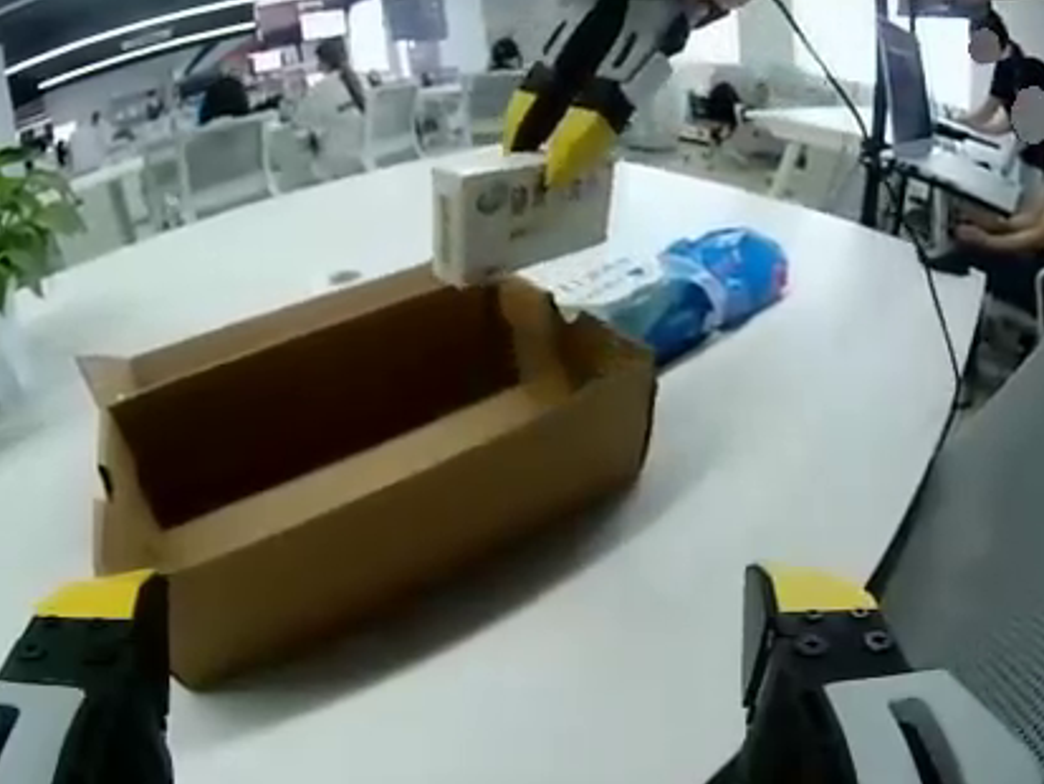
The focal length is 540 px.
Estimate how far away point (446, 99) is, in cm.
363.1
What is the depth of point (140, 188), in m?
2.840
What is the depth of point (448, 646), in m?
0.229
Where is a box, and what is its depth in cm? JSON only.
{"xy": [372, 466], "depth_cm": 34.8}
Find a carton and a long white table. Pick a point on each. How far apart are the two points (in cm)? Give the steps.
Carton: at (519, 216), depth ~ 27.6 cm
Long white table: at (448, 734), depth ~ 18.8 cm
Gap in the image plane ~ 24.0 cm
Depth gap = 27.6 - 18.8 = 8.8 cm
Total distance = sqrt(gap in the image plane**2 + depth gap**2) = sqrt(24.0**2 + 8.8**2) = 25.6 cm
